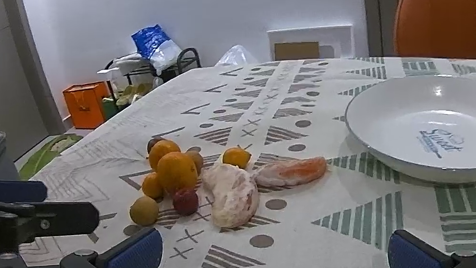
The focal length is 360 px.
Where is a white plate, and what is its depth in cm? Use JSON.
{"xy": [433, 127], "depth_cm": 36.3}
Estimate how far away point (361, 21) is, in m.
1.687
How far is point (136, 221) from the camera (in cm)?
30.2
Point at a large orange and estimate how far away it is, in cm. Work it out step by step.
Pixel: (177, 172)
Endpoints: (157, 176), (196, 166)
Span in the image = sqrt((196 - 157)^2 + (176 - 166)^2) = 40 px
Physical span: about 3.9 cm
Depth = focal length * physical span / span in the image = 360 * 3.9 / 40 = 35.1 cm
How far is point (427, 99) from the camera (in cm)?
39.0
